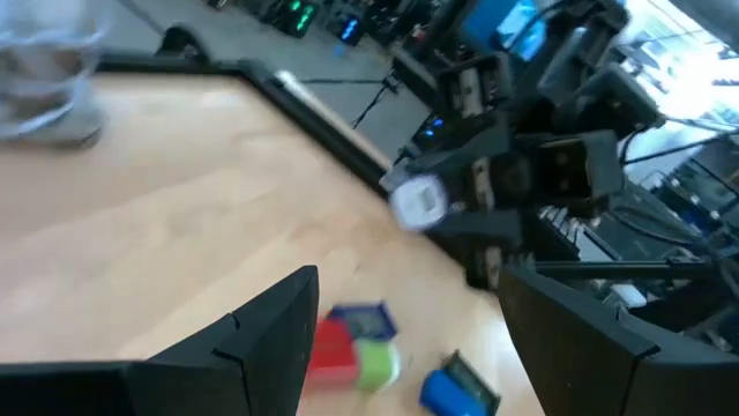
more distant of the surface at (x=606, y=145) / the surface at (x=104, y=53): The surface at (x=104, y=53).
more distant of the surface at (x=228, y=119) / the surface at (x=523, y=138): The surface at (x=228, y=119).
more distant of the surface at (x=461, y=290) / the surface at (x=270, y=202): The surface at (x=461, y=290).
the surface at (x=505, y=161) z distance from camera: 28 cm.
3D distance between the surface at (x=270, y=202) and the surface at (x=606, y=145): 31 cm.
